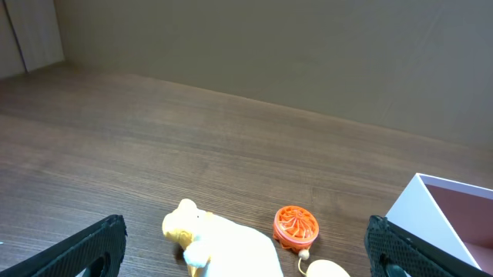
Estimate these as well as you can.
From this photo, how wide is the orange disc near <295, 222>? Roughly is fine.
5 cm
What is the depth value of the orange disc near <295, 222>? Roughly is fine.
29 cm
